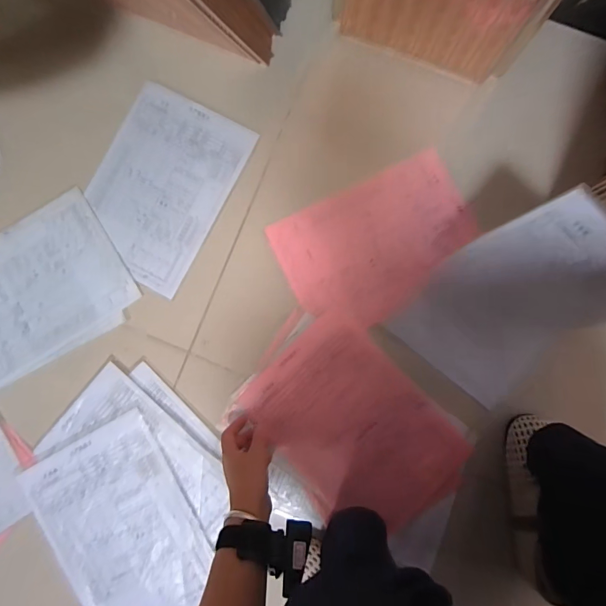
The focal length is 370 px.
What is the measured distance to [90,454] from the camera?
22.07 inches

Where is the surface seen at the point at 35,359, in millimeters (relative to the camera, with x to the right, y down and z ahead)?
(-419, 87, 571)

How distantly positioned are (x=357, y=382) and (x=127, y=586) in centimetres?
44.8

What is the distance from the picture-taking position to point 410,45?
0.559 meters

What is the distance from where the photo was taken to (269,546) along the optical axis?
1.373 ft

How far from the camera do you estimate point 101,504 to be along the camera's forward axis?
0.556 m

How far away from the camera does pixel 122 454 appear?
1.848ft

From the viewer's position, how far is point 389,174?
1.877ft

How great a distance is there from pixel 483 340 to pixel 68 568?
27.43 inches

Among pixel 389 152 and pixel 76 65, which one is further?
pixel 76 65

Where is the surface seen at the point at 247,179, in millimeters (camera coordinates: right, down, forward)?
(-88, -196, 577)

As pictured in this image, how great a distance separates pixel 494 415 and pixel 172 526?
0.502m

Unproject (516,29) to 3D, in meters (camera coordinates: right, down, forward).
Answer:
(0.280, -0.360, 0.486)

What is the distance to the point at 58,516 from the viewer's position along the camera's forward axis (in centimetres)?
55.3

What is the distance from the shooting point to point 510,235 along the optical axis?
445 millimetres

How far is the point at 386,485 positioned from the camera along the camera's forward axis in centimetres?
55.1

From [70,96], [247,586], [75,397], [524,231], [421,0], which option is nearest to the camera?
[247,586]

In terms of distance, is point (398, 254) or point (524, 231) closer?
point (524, 231)

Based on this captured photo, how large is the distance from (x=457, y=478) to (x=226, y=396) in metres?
0.357

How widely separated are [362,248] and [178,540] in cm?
51.4

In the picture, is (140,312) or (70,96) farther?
(70,96)

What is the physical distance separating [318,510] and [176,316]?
0.359 m

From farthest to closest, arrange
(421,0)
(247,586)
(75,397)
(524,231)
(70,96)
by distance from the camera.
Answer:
(70,96) → (75,397) → (421,0) → (524,231) → (247,586)
